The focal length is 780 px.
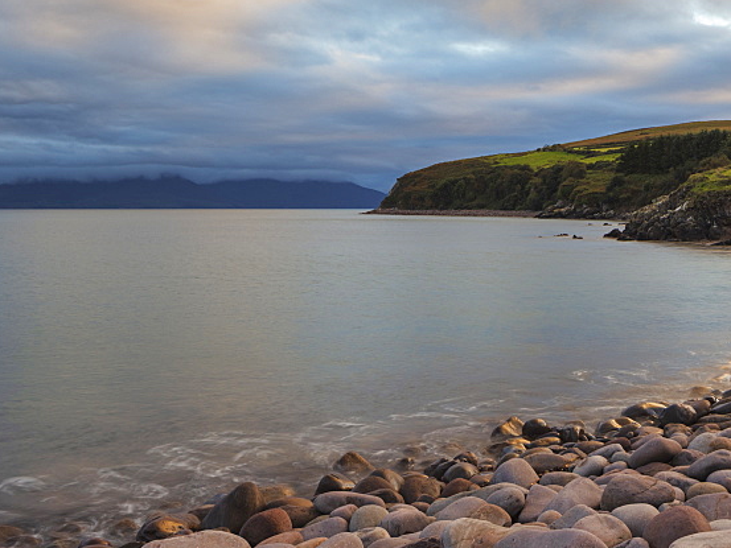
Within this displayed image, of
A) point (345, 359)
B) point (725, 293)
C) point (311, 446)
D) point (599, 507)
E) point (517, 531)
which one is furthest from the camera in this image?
point (725, 293)

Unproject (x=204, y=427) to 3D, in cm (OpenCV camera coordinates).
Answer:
(-226, 216, 1104)

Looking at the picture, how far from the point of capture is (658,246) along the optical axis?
175 ft

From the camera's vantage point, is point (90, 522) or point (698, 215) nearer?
point (90, 522)

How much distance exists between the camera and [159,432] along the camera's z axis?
35.4ft

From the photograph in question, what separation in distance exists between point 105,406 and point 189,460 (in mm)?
3373

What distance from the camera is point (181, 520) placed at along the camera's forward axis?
7.45 meters

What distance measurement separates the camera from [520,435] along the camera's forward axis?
1000cm

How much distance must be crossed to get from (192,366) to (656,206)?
182 ft

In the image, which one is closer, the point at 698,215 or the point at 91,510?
the point at 91,510

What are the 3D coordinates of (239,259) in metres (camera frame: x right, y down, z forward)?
(-7.61, -0.83, 48.16)

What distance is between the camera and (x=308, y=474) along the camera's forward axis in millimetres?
8996

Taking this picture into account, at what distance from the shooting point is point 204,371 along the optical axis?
1488 cm

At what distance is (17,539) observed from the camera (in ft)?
24.3

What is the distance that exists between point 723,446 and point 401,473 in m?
3.45

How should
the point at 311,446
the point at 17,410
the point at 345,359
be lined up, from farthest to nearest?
the point at 345,359 > the point at 17,410 > the point at 311,446

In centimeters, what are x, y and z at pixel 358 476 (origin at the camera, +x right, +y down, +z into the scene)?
(-7, 228, 875)

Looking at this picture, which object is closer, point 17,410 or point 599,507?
point 599,507

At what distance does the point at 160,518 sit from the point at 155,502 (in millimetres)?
873

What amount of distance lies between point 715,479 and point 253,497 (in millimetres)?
4082

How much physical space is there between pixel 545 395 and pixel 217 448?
5214mm

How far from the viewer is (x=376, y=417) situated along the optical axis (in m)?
11.3

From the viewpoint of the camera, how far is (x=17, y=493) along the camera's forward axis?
864 centimetres
